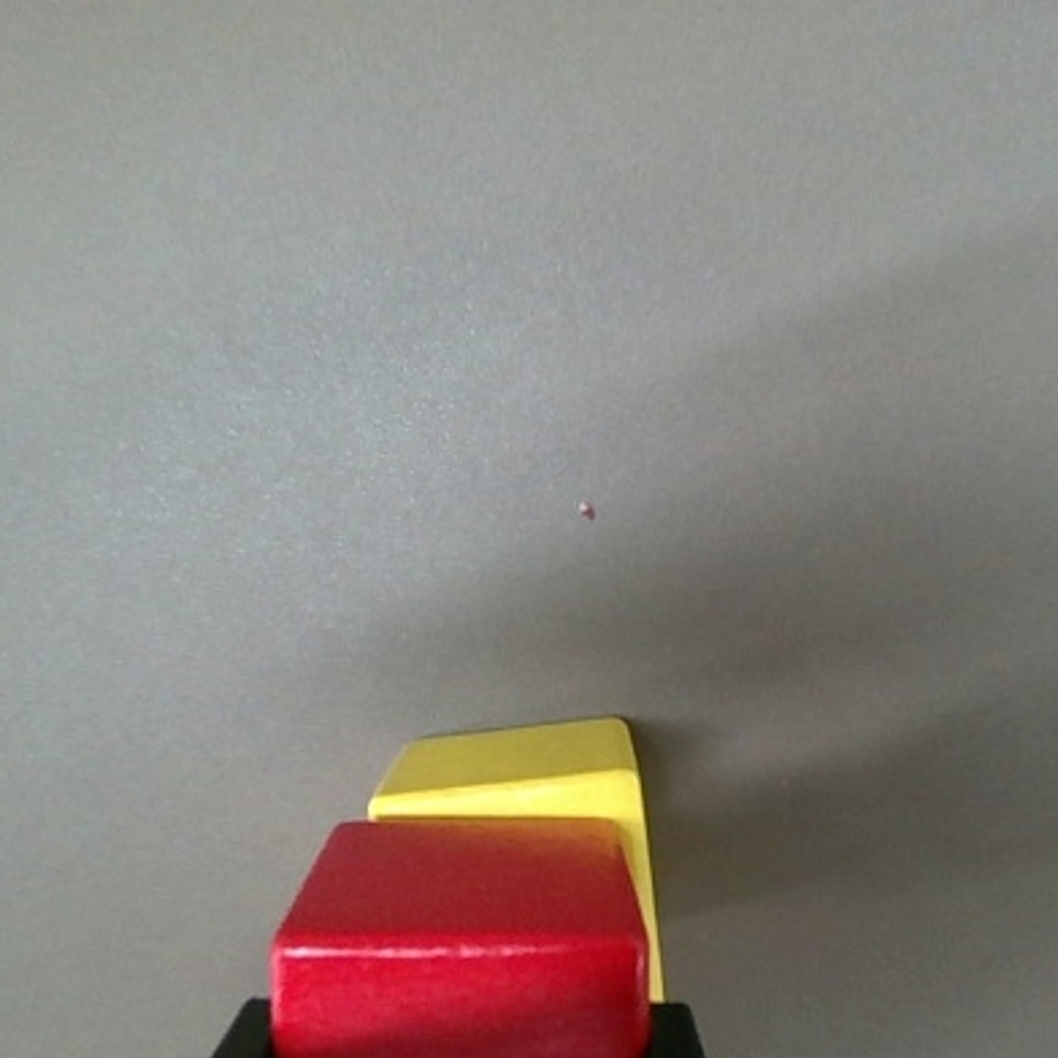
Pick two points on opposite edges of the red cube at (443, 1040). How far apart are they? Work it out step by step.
True size ~ 5.0 cm
Opposite edges: (271, 1040), (648, 1040)
Size in pixels = 648 - 271 = 377 px
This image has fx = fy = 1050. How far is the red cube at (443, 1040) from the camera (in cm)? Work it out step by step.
Distance = focal length * true size / size in pixels = 1050 * 5.0 / 377 = 13.9 cm
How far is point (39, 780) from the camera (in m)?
0.234
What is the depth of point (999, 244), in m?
0.207
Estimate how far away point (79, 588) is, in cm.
22.6
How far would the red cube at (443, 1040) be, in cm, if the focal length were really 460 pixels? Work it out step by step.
Distance = focal length * true size / size in pixels = 460 * 5.0 / 377 = 6.1 cm
